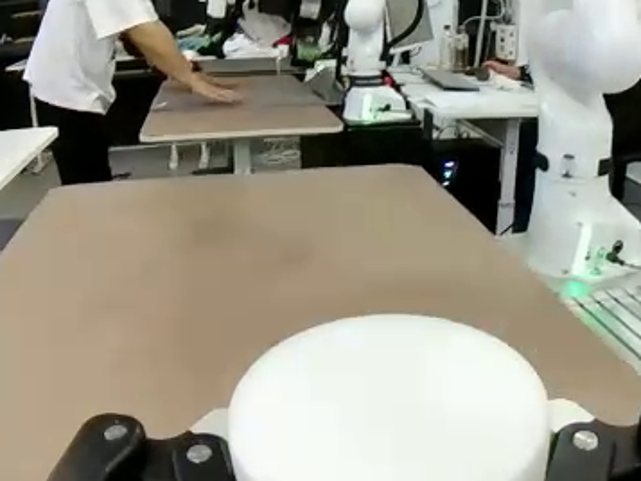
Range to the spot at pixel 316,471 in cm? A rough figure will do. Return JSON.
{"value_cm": 10}
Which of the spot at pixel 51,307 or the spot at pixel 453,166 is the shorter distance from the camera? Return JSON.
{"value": "spot at pixel 51,307"}
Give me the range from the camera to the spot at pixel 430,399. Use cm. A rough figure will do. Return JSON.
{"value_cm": 11}
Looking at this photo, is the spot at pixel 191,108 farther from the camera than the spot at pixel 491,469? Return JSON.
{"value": true}
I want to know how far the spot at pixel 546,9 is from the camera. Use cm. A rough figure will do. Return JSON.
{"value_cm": 428}
